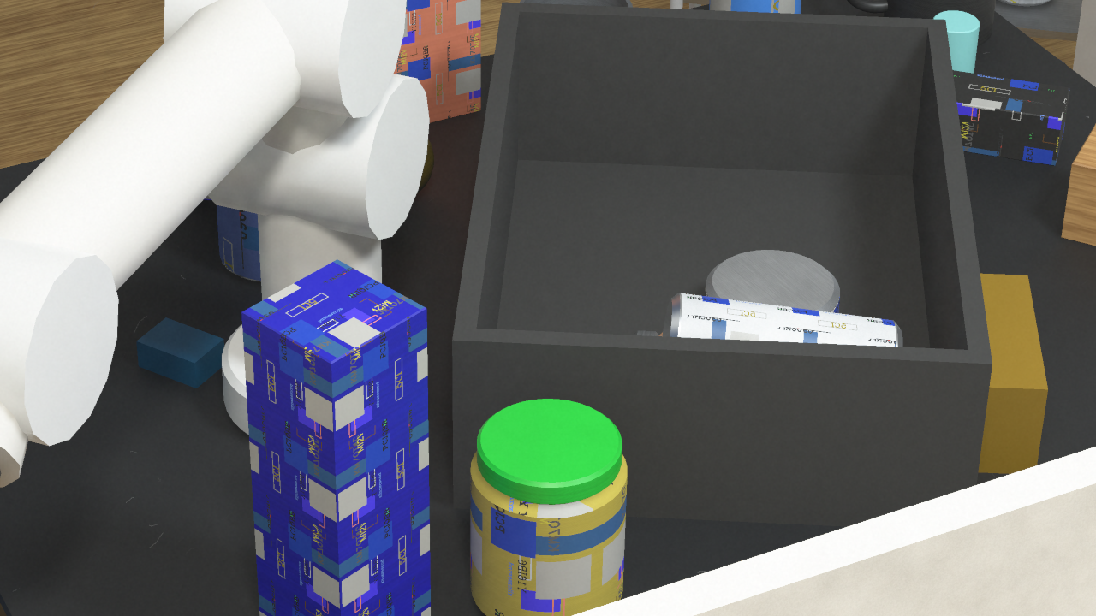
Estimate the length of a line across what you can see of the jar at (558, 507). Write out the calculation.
Physical size ~ 8.3 cm
Edges: (470, 507), (625, 507)
Apparent size = 625 - 470 = 155 px
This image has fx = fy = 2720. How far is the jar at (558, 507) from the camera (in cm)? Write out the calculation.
Distance = focal length * physical size / apparent size = 2720 * 8.3 / 155 = 145.7 cm
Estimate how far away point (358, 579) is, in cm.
142.4
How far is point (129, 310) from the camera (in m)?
1.746
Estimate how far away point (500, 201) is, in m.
1.706
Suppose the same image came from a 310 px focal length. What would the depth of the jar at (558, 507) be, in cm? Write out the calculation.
Distance = focal length * physical size / apparent size = 310 * 8.3 / 155 = 16.6 cm
